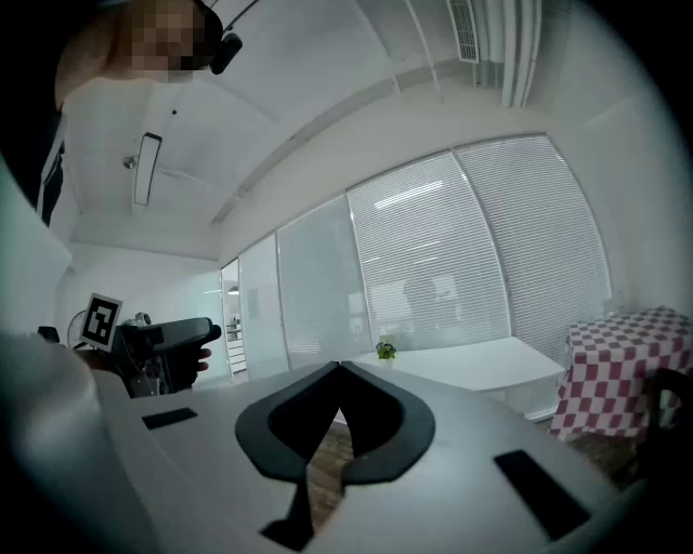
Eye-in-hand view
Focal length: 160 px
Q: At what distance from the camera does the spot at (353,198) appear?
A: 55.0 in
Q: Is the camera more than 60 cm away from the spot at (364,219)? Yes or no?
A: Yes
